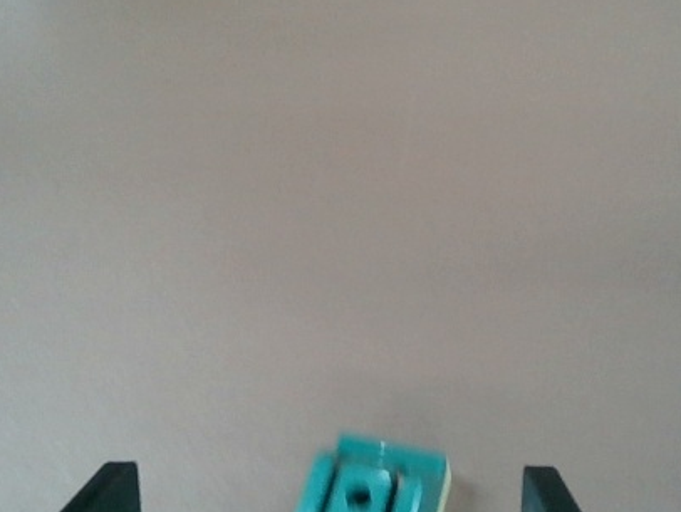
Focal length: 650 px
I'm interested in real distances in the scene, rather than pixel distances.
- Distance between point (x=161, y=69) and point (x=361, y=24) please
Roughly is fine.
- 151 mm
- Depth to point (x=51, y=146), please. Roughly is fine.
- 456 mm
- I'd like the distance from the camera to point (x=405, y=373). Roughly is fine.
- 295 mm
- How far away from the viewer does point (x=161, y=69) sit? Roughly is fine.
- 486 mm
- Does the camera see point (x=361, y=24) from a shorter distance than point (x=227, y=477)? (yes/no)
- No
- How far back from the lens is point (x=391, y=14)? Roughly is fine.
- 468 mm
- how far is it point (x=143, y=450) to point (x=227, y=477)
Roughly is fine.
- 45 mm
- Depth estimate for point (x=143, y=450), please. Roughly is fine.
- 300 mm
